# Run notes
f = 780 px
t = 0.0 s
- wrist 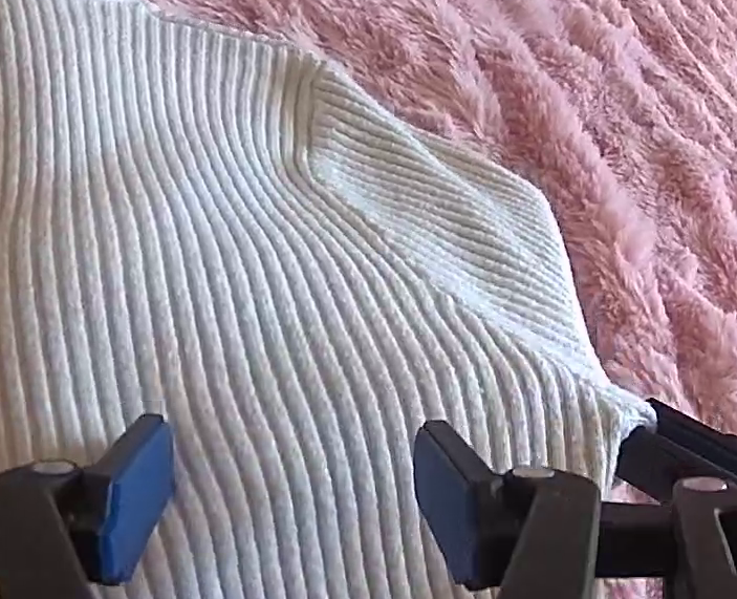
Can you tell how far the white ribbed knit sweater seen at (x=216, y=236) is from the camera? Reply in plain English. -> The white ribbed knit sweater seen at (x=216, y=236) appears at a camera distance of 20.6 cm.
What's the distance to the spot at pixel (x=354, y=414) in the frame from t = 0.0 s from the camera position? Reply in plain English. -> Relative to the camera, the spot at pixel (x=354, y=414) in the frame from t = 0.0 s sits at a depth of 18.3 cm.
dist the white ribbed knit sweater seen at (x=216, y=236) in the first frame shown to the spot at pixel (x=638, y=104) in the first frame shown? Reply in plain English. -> In the real scene, the white ribbed knit sweater seen at (x=216, y=236) in the first frame shown and the spot at pixel (x=638, y=104) in the first frame shown are separated by 36.0 cm, point to point.
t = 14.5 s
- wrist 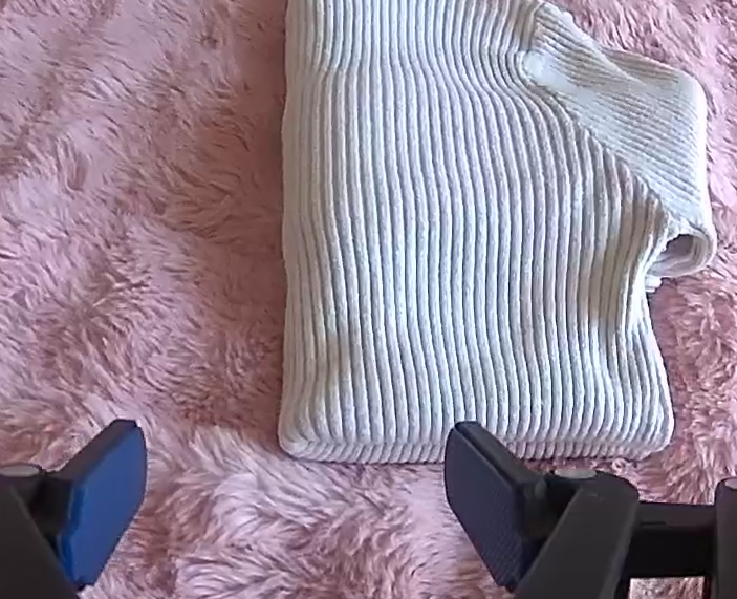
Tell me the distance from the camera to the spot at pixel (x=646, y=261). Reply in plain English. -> Relative to the camera, the spot at pixel (x=646, y=261) sits at a depth of 31.1 cm.
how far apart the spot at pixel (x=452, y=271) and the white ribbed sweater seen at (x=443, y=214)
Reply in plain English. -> The estimated distance from the white ribbed sweater seen at (x=443, y=214) to the spot at pixel (x=452, y=271) is 2.3 cm.
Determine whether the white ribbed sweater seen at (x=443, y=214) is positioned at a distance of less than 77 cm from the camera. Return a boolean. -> true
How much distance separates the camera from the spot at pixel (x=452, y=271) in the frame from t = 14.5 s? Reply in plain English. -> Looking through the camera, the spot at pixel (x=452, y=271) in the frame from t = 14.5 s is about 31.2 cm away.
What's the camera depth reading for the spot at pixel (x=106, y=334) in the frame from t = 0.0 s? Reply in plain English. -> Along the camera's viewing axis, the spot at pixel (x=106, y=334) in the frame from t = 0.0 s is 17.4 cm out.
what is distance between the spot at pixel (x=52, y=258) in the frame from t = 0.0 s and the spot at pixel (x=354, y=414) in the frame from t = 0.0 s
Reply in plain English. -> As the crow flies, the spot at pixel (x=52, y=258) in the frame from t = 0.0 s to the spot at pixel (x=354, y=414) in the frame from t = 0.0 s is 8.3 cm.
